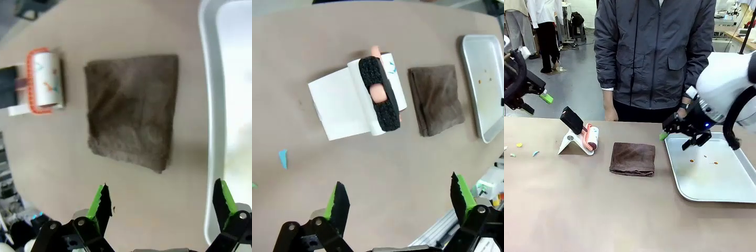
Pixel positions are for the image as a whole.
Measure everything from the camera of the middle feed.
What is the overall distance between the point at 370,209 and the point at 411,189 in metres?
0.115

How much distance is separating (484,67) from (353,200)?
0.614 meters

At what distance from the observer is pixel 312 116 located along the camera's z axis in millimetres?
306

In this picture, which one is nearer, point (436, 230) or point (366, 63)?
point (366, 63)

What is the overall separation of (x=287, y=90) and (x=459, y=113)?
1.386ft

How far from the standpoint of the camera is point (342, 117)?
294mm

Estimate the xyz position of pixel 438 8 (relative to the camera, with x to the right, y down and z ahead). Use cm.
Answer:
(16.4, -34.3, 45.7)

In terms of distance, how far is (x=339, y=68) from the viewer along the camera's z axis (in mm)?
325

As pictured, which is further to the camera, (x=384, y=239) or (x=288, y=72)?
(x=384, y=239)

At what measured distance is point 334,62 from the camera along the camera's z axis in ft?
1.049

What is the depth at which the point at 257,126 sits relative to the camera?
25.8cm

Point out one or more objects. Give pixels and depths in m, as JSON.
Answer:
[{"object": "table", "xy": [290, 47], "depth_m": 0.277}]

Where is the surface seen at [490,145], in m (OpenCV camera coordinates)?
(0.432, 0.073, 0.637)

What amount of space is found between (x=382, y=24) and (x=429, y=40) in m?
0.142

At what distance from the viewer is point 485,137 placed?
58.0 cm

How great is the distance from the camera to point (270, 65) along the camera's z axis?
262 millimetres

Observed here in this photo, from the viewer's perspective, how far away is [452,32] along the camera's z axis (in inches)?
19.35

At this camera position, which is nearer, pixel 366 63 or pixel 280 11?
pixel 366 63
